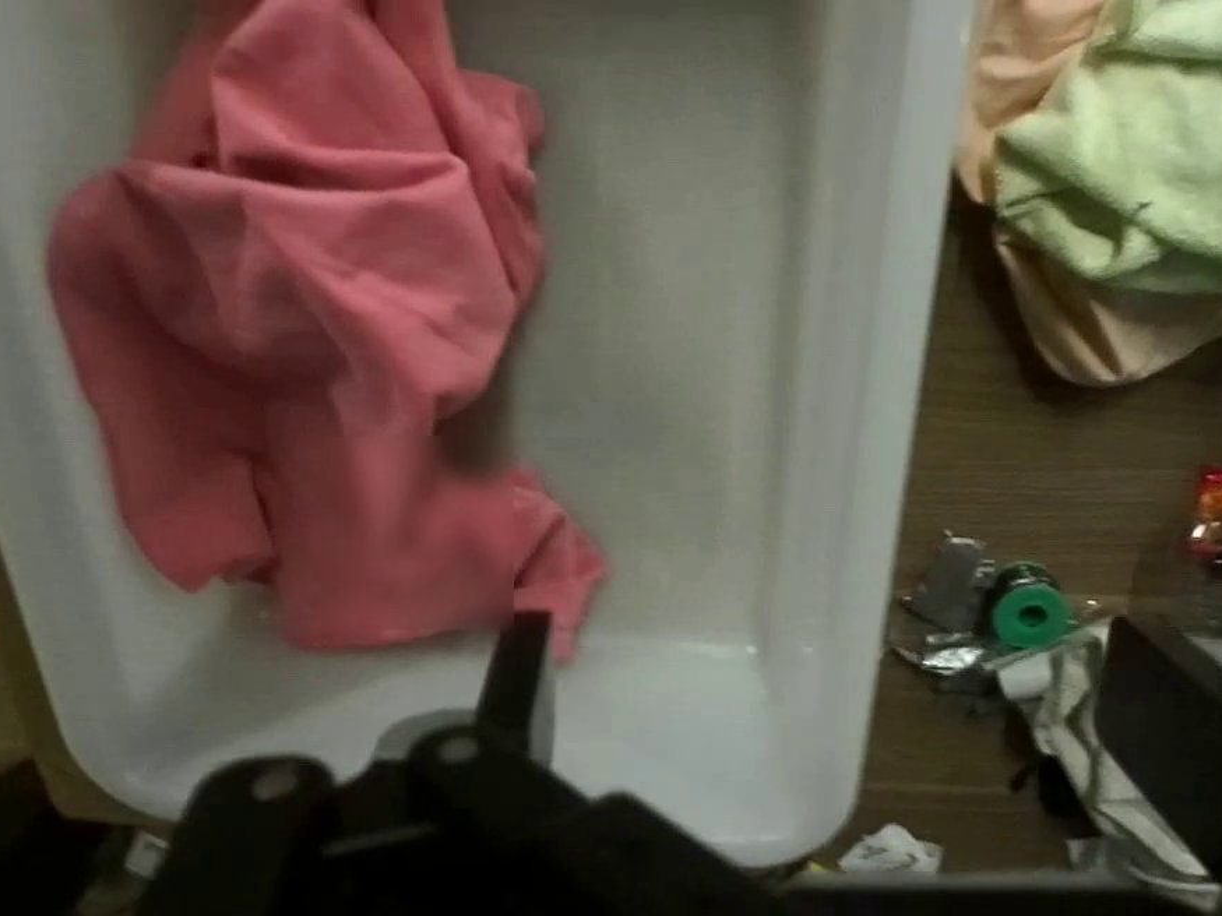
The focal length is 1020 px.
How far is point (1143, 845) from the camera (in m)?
0.728
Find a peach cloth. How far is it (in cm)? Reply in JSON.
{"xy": [1109, 333], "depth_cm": 57.4}
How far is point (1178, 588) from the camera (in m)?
0.680
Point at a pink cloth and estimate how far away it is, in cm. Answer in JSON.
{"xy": [295, 260], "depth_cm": 27.5}
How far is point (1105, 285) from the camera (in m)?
0.556
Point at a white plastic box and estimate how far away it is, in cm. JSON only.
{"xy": [742, 165], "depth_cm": 33.8}
